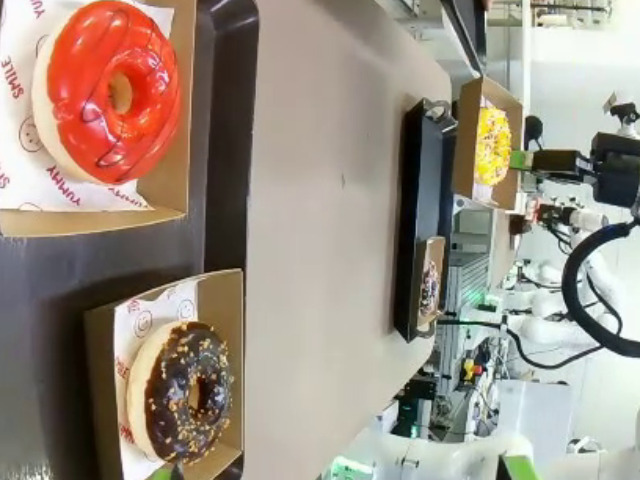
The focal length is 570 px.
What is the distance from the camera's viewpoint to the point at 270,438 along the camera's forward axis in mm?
520

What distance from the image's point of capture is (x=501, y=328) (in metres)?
2.575

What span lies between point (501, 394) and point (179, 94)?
2.471 m

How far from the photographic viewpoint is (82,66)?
0.788 ft

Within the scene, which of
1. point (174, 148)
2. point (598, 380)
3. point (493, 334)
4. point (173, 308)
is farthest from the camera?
point (598, 380)

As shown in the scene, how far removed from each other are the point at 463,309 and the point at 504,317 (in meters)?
0.220

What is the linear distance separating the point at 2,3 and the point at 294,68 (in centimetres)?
33.6

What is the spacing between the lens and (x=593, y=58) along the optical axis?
405.0 cm

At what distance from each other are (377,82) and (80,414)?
0.561 meters

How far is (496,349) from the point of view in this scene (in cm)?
281.9

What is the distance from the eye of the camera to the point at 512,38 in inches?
158.52

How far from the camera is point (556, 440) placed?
2.269 m

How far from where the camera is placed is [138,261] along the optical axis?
1.115 feet

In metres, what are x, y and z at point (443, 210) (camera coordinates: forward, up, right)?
(1.086, 0.058, 0.238)

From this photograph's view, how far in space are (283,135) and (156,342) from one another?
0.801 ft

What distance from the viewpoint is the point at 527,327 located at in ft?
8.565

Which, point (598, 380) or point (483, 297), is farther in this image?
point (598, 380)

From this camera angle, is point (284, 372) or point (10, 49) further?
point (284, 372)

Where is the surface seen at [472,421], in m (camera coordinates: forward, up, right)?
(2.940, -0.993, 0.843)

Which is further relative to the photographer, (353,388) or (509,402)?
(509,402)

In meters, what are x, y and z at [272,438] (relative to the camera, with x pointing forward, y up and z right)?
(0.525, -0.191, -0.048)

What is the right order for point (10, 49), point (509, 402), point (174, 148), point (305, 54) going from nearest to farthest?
point (10, 49) → point (174, 148) → point (305, 54) → point (509, 402)

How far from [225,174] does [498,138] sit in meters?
0.358
